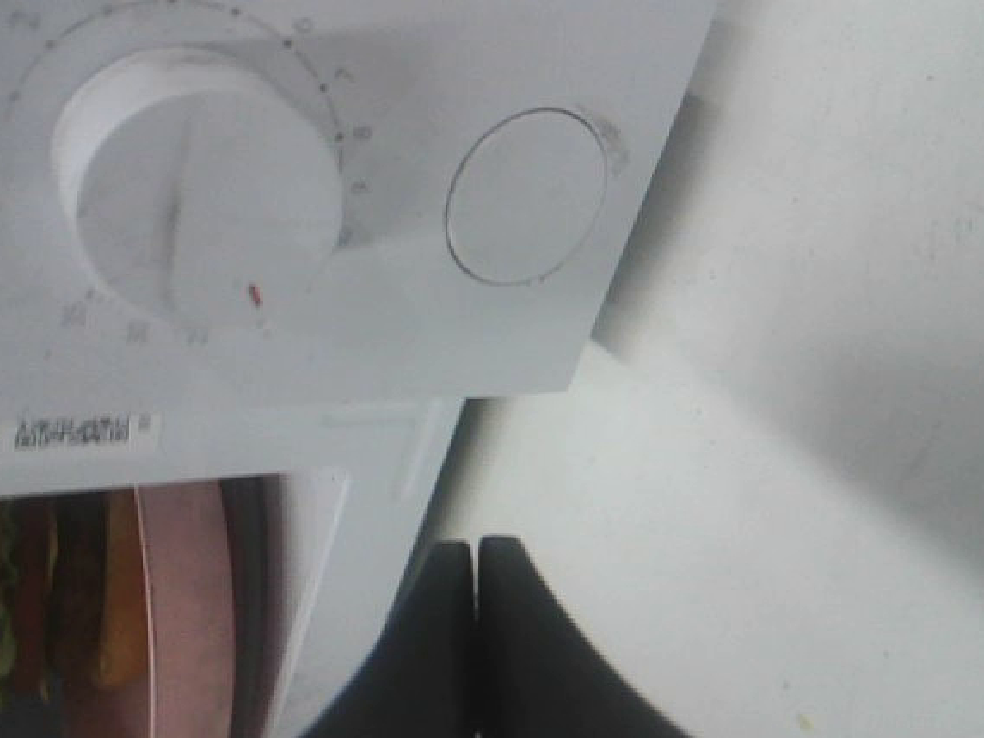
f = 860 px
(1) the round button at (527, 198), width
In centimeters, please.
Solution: ~3.3 centimeters
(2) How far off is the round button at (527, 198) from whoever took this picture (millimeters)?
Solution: ~158 millimeters
